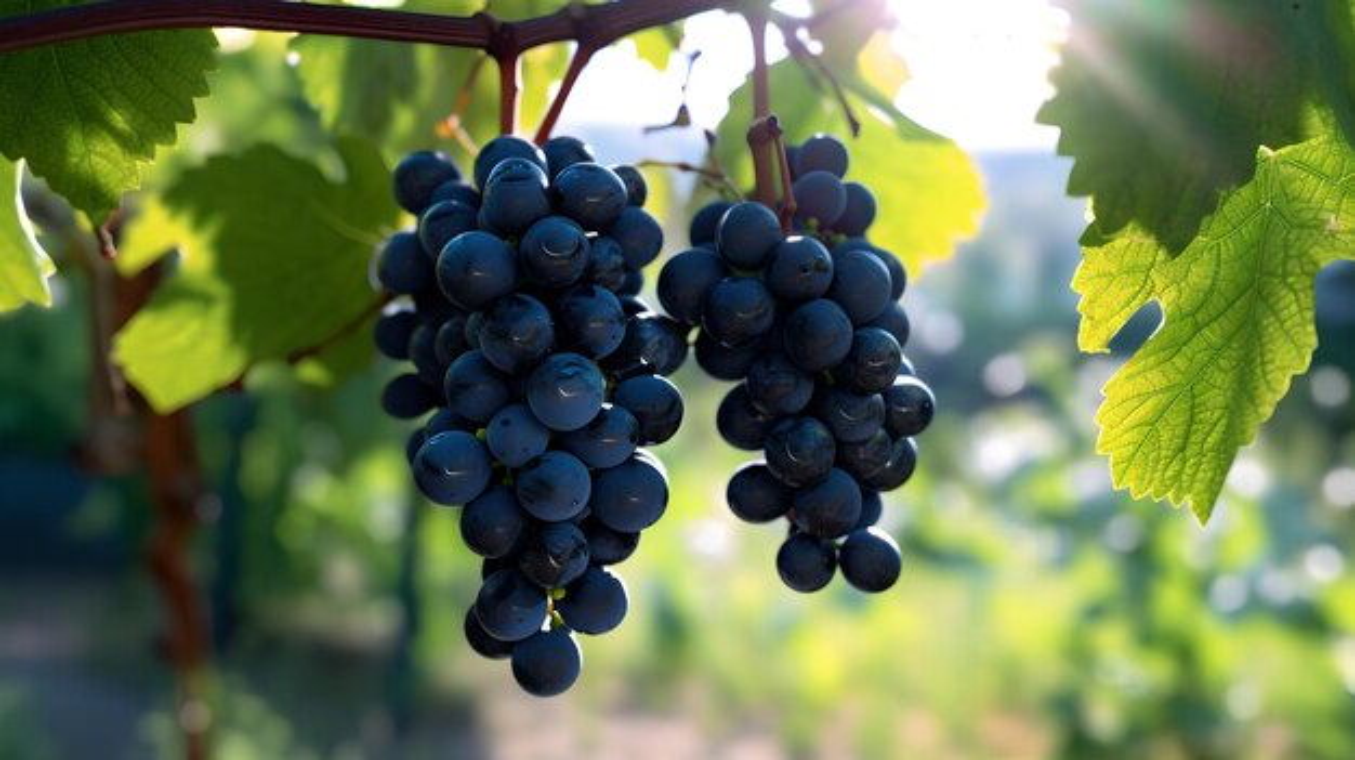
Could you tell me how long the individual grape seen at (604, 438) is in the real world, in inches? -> 0.6 inches end to end.
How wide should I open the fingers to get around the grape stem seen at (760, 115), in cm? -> My estimate is 0.4 centimetres.
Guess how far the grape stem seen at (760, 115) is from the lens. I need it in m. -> That's 0.495 metres.
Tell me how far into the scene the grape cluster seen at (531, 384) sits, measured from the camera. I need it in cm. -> It's roughly 44.3 centimetres from the lens.
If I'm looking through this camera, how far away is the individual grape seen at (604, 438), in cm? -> Maybe 44.7 centimetres.
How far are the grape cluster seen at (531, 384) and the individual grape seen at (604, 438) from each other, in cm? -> ~2.0 centimetres
